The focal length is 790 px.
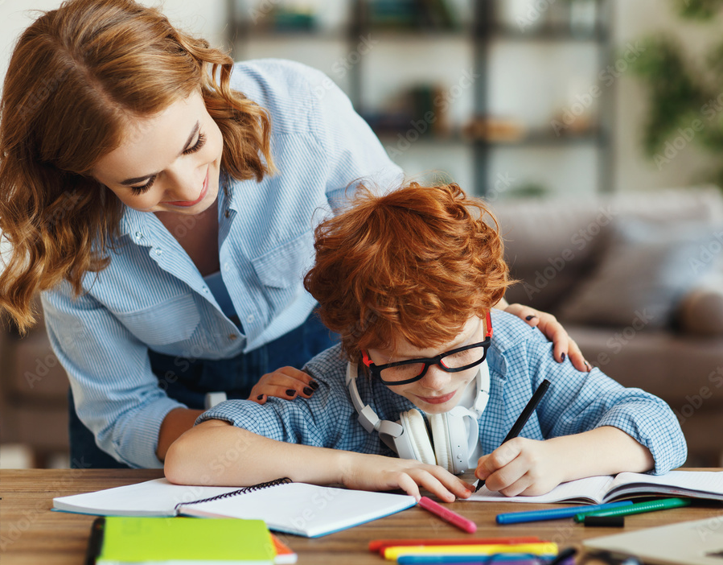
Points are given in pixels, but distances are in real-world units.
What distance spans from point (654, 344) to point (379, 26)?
2614mm

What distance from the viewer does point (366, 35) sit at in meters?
4.61

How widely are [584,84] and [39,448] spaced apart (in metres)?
3.58

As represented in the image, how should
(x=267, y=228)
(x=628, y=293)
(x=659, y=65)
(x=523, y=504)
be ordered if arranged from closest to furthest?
(x=523, y=504) → (x=267, y=228) → (x=628, y=293) → (x=659, y=65)

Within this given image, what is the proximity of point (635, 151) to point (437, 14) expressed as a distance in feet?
4.82

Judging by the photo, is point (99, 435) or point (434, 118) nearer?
point (99, 435)

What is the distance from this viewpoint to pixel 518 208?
336 cm

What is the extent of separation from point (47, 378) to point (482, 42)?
307 centimetres

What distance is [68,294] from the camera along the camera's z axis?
1.22m

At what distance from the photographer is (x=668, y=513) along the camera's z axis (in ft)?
2.67

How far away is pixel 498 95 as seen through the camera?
190 inches

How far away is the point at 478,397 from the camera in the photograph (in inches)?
41.2

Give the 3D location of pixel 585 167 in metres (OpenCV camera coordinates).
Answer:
(1.39, -0.71, 4.89)

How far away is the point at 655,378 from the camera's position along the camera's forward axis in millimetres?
2811

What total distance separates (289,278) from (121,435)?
37cm

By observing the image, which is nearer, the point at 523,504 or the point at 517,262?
the point at 523,504

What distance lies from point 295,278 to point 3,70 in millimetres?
534

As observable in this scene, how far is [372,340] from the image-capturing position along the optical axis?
0.97 meters

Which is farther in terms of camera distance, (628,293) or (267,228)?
(628,293)

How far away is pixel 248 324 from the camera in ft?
4.19

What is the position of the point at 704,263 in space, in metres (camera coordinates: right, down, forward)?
(1.30, -0.07, 2.97)

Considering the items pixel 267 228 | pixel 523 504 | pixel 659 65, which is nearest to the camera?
pixel 523 504

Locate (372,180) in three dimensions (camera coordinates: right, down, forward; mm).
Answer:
(18, -164, 1267)
